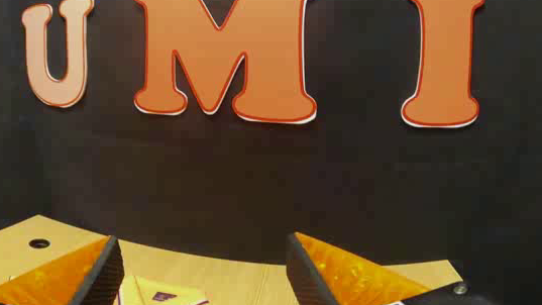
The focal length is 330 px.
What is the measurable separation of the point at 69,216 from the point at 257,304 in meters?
0.56

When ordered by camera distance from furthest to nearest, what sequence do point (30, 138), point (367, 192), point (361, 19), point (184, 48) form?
point (30, 138)
point (367, 192)
point (184, 48)
point (361, 19)

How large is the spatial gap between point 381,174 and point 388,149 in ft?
0.18

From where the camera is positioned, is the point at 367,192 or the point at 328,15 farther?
the point at 367,192

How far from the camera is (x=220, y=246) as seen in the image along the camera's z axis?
69.5 cm

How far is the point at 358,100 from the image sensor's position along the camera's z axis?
0.54 metres

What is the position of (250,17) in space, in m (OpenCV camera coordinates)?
(-0.027, -0.259, 0.510)

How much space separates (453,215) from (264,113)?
476mm

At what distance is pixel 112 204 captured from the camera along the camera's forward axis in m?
0.70

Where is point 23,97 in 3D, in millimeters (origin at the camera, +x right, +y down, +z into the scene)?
(-624, -137, 639)

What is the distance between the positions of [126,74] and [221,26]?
227mm

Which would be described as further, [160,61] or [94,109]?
[94,109]

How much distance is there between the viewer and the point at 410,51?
499mm

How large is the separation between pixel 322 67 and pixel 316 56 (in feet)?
0.08

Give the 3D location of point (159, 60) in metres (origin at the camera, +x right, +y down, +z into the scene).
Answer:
(-0.206, -0.195, 0.558)

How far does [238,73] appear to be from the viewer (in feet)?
1.81

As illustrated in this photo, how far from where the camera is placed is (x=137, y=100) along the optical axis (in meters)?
0.60

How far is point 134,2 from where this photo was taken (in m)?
0.53

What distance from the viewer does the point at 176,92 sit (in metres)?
0.58

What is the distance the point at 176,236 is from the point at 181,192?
0.14 metres

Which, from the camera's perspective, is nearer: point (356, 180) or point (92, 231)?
point (356, 180)

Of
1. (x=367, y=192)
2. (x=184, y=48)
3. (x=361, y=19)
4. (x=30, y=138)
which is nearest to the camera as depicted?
(x=361, y=19)

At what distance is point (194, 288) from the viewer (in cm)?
56.3
